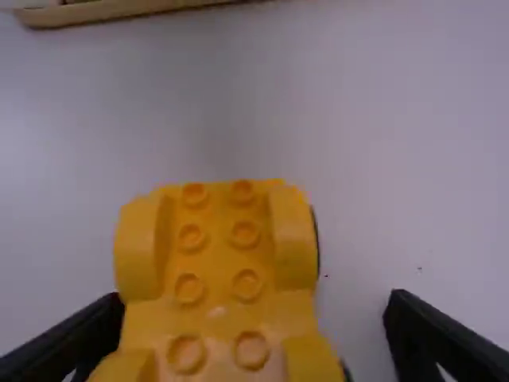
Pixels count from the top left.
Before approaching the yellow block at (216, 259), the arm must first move 1 centimeter left and 2 centimeters up.
